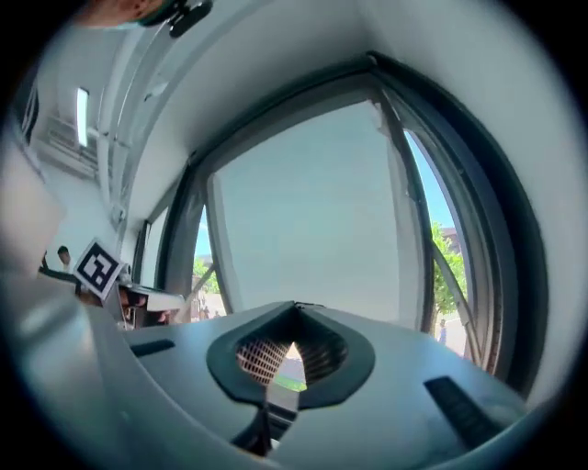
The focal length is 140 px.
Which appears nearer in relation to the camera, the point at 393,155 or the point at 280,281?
the point at 393,155

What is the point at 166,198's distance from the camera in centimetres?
90.6

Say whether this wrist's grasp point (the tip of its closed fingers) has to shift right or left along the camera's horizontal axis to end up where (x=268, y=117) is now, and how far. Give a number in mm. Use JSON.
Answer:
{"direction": "left", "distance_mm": 75}

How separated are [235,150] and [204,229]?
0.393 metres

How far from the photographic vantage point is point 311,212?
16.55 inches

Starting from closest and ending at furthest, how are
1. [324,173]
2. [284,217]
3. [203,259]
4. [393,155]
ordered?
[393,155] → [324,173] → [284,217] → [203,259]

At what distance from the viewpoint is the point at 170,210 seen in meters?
0.479

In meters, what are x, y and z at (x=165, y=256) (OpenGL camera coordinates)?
(-0.508, -0.097, -0.429)

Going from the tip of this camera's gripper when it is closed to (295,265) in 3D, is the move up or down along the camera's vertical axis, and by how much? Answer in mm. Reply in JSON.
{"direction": "down", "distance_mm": 60}

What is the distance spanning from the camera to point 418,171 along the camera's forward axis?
0.250 m

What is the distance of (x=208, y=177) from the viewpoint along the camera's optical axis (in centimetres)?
61.0

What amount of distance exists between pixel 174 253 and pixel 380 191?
749 mm

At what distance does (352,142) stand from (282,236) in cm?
36.9

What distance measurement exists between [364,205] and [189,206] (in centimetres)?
68.8

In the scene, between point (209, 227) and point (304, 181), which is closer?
point (304, 181)

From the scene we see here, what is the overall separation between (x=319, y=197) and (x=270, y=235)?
0.707ft

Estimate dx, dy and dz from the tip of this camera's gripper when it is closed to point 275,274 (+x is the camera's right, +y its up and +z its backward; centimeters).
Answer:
(-6.3, -10.5, -38.8)

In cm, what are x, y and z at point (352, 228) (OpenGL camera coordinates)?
(16.2, 1.1, -36.9)

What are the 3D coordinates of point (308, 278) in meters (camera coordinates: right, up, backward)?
(0.046, -0.152, -0.438)

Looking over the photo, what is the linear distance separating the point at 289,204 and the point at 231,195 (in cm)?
29.4

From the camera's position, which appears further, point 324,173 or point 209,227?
point 209,227

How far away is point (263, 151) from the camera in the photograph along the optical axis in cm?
49.0

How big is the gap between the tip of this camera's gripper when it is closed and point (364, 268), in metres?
0.328

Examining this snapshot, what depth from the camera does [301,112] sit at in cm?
36.5

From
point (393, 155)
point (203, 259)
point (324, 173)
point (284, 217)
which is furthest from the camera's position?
point (203, 259)

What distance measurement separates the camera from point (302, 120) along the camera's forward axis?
0.405 m

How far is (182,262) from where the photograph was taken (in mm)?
486
